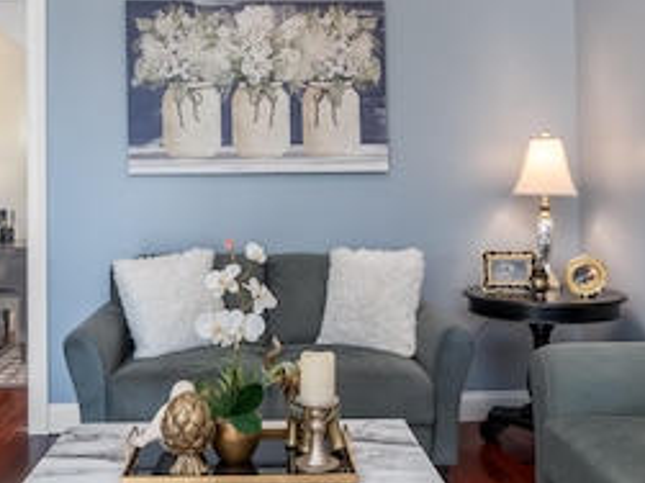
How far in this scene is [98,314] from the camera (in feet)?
10.2

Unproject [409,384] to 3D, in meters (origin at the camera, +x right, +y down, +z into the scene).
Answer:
(0.31, 0.51, 2.93)

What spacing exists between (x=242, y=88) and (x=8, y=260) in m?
2.32

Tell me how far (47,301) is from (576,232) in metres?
2.54

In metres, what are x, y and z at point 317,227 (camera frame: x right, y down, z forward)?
(-0.03, -0.08, 3.76)

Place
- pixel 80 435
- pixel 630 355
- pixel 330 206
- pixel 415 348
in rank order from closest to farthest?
pixel 80 435
pixel 630 355
pixel 415 348
pixel 330 206

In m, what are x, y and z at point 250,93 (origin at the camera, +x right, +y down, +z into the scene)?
(-0.34, -0.70, 3.64)

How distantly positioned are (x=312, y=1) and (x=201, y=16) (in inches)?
20.7

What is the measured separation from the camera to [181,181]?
367 cm

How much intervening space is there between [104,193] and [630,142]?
2334mm

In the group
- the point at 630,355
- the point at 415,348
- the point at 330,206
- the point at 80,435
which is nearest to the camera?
the point at 80,435

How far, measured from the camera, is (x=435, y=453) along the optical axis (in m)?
2.99

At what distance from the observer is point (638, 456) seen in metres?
2.00

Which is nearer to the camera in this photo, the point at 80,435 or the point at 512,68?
the point at 80,435

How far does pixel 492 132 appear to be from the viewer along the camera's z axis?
383cm

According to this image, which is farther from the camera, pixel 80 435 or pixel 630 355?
pixel 630 355

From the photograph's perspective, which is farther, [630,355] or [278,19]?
[278,19]

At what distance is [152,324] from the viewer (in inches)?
123

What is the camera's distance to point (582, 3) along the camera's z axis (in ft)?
12.4

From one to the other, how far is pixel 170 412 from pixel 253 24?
231cm

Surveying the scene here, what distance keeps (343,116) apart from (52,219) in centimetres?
144

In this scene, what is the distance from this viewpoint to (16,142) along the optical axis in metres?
6.31

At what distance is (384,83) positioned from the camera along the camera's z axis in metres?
3.73
